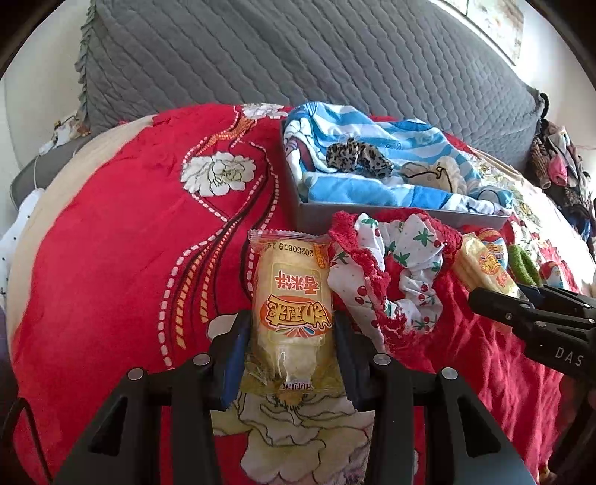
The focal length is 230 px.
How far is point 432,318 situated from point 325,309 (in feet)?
0.281

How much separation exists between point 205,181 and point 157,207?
60 mm

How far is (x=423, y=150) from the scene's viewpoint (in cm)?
34.7

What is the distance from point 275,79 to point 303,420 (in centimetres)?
65.5

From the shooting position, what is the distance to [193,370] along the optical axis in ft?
0.226

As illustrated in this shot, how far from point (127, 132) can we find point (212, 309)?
0.444 meters

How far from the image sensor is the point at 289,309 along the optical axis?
0.106m

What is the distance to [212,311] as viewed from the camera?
0.472ft

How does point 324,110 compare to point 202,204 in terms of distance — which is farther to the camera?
point 324,110

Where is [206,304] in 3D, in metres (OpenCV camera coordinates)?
(-0.060, 0.033, 0.145)

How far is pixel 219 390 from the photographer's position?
0.212ft

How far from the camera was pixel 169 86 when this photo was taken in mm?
399

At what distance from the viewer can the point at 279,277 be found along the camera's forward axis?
11.4 cm

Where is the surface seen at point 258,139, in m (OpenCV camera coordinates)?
(-0.053, -0.170, 0.305)

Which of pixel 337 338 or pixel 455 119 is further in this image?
pixel 455 119

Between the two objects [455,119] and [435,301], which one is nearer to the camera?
[435,301]

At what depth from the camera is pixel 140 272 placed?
0.144 meters
